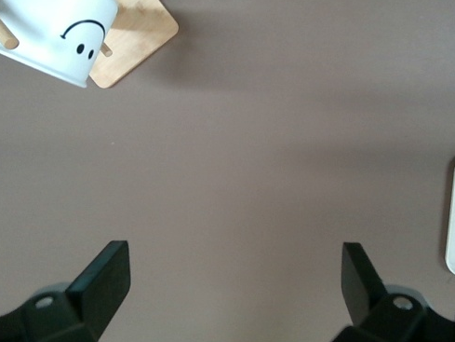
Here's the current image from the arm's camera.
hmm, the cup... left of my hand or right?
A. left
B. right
A. left

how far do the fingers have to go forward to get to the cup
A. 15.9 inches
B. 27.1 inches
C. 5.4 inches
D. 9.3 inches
C. 5.4 inches

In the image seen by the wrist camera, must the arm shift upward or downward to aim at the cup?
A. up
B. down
A. up

